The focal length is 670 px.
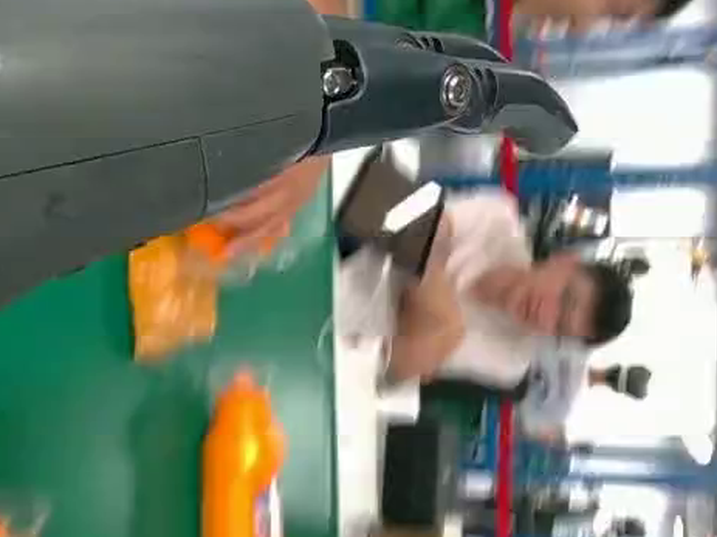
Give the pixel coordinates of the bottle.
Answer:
(242, 505)

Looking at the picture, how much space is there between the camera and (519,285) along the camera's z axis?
1.30 metres

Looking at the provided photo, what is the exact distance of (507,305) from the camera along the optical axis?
1.32 metres

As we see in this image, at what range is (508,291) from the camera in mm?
1316

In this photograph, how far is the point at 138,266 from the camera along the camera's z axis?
52.9cm
